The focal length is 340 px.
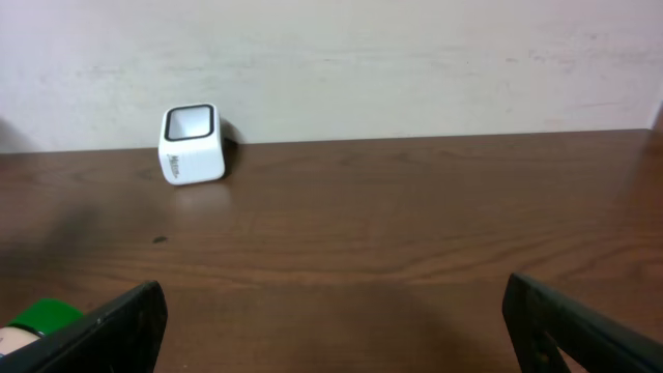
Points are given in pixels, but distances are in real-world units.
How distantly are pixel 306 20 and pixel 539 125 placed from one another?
432 millimetres

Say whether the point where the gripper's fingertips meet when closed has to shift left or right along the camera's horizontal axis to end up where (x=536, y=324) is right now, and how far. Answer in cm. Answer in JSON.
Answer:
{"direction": "right", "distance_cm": 5.1}

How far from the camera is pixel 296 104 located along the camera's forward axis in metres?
0.57

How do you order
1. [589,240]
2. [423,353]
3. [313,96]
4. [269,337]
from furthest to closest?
[313,96] > [589,240] > [269,337] > [423,353]

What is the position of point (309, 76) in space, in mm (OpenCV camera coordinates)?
(-31, -178, 549)

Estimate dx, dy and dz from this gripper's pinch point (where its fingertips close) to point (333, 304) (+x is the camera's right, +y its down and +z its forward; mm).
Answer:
(4, 71, 203)

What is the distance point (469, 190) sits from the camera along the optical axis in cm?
44.3

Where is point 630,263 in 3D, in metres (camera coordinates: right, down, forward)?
(0.290, 0.075, 0.320)

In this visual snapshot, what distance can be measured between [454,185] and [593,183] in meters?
0.18

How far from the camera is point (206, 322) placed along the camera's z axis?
0.947 feet

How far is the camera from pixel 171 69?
21.64 inches

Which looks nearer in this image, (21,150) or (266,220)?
(266,220)

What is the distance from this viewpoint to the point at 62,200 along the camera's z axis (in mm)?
482

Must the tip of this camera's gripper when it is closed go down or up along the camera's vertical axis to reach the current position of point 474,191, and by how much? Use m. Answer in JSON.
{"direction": "up", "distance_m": 0.027}

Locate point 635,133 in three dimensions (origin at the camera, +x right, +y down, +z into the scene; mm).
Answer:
(523, -89, 567)

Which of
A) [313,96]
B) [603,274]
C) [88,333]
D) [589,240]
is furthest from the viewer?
[313,96]

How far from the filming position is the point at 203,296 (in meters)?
0.31

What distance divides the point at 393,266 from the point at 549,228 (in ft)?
0.61

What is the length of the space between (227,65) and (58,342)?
0.54 metres

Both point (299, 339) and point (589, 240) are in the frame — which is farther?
point (589, 240)

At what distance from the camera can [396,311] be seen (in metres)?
0.29

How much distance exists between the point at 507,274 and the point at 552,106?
387 millimetres

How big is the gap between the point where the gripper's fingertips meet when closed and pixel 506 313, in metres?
0.05

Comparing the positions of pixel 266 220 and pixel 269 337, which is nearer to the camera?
pixel 269 337

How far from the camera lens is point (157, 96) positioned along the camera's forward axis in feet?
1.89

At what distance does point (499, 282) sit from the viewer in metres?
0.31

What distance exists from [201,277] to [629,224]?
0.46 metres
